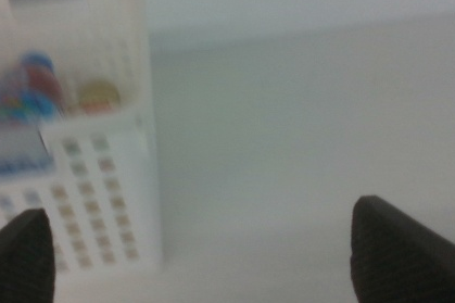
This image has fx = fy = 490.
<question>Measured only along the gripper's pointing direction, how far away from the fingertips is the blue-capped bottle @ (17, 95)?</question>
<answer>0.252 metres</answer>
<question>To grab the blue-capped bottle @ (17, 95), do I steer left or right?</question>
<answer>left</answer>
